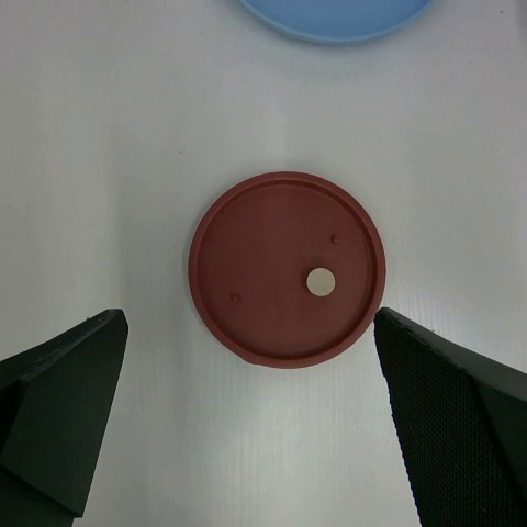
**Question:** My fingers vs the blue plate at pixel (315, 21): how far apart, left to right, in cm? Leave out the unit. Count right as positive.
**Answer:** +5.3

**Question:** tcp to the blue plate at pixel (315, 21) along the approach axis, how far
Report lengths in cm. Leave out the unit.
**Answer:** 28.5

